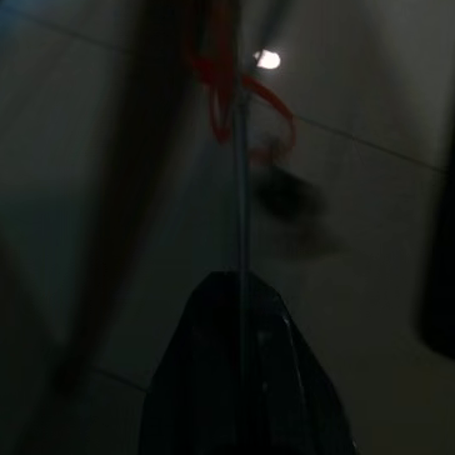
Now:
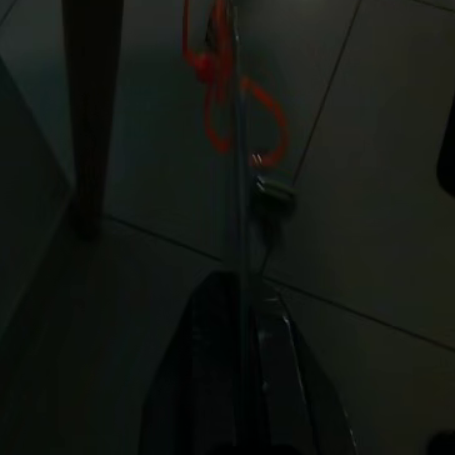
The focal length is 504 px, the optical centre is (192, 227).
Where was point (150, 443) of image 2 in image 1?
on the gripper
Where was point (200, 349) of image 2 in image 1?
on the gripper
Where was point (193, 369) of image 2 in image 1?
on the gripper
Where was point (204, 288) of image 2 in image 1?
on the gripper
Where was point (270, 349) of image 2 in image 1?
on the gripper
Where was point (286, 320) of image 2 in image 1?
on the gripper
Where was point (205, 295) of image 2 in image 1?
on the gripper
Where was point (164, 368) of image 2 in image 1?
on the gripper
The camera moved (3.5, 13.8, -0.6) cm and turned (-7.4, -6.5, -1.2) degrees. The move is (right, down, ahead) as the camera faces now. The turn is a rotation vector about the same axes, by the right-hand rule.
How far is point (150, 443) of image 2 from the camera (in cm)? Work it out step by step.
Same point in image 1: it moves with the camera, so can't triangulate
Estimated depth ≈ 6.9 cm
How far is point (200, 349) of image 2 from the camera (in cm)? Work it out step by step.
Same point in image 1: it moves with the camera, so can't triangulate
Estimated depth ≈ 7.7 cm
